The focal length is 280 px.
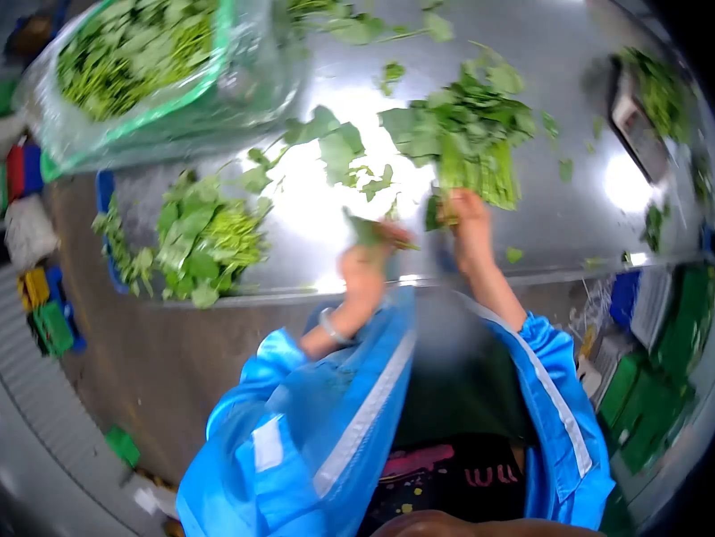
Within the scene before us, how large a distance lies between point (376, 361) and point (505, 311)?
0.21m

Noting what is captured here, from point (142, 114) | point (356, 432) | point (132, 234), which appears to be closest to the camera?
point (356, 432)

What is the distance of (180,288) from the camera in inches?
21.91

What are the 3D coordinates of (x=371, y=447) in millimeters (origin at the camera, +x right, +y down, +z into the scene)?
(15, 138, 181)

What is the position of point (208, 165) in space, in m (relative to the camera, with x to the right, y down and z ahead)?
(-0.368, -0.266, 0.588)

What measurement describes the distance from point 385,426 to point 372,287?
0.19 m

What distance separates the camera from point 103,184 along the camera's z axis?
843 mm

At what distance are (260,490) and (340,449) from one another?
6.8cm

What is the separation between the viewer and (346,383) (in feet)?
0.80

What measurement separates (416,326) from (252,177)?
48.3 centimetres

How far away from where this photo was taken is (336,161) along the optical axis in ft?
1.81

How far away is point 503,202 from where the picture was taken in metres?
0.52

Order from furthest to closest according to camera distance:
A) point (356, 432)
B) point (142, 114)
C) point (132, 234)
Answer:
1. point (132, 234)
2. point (142, 114)
3. point (356, 432)

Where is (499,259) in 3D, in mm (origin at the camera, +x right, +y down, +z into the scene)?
(338, -23, 591)

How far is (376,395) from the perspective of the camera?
227 mm

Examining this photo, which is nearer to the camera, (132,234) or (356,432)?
(356,432)

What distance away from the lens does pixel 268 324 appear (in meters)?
1.62

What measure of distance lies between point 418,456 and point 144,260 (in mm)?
865

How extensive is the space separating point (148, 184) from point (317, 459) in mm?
816

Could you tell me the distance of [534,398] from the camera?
205 mm

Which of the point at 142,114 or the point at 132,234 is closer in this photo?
the point at 142,114

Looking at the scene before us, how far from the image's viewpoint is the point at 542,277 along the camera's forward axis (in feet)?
1.97
